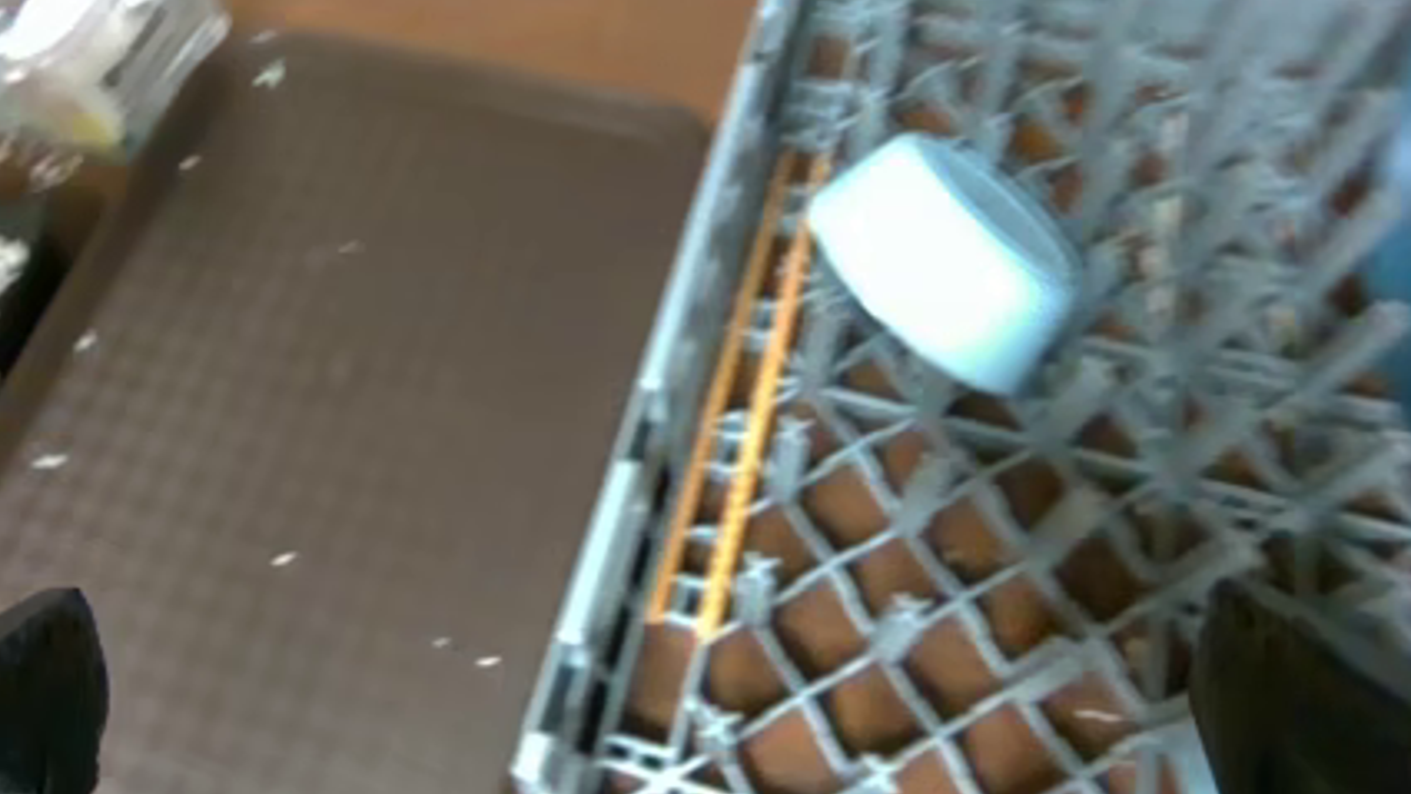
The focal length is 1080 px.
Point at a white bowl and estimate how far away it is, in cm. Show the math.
Position in the image: (947, 254)
Edges: (846, 173), (1054, 338)
Apparent span = √((1054 − 846)² + (338 − 173)²) = 265 px
Actual span ≈ 10.3 cm
Depth = focal length × actual span ÷ apparent span = 1080 × 10.3 ÷ 265 = 42.0 cm
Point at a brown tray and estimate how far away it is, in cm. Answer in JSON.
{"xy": [300, 466], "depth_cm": 49.5}
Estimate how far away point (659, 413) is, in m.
0.41
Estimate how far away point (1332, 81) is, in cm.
52.7
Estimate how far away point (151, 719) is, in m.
0.45
